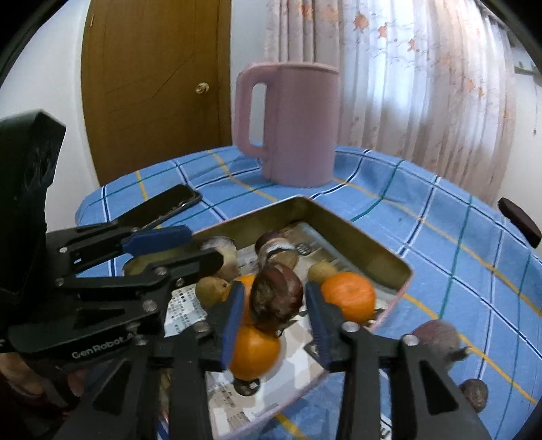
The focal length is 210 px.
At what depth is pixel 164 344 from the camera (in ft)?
0.215

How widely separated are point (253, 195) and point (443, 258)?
29.4 cm

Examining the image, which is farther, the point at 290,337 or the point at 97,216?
the point at 97,216

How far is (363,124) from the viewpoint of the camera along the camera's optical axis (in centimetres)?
84.1

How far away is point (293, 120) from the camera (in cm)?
29.0

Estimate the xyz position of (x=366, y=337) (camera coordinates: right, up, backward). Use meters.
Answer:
(0.036, -0.041, -0.068)

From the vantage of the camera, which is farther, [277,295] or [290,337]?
[290,337]

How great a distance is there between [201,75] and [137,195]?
2.575 ft

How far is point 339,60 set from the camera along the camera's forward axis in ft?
2.185

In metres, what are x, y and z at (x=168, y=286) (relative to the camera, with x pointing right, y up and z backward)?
(-0.053, -0.027, -0.094)

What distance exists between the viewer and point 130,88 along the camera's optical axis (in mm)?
605

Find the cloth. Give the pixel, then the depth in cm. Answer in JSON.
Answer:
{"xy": [440, 244], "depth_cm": 22.7}

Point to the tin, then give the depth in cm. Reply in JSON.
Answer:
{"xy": [356, 234], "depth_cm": 18.5}

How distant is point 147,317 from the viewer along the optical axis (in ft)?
0.219

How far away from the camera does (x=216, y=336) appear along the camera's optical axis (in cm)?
7.3

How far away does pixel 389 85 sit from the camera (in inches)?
30.00

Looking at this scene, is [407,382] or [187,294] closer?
[407,382]

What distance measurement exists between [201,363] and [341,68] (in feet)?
3.531

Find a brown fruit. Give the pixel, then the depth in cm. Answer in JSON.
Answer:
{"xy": [276, 298], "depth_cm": 10.9}

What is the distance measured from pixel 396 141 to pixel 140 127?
1.330 metres
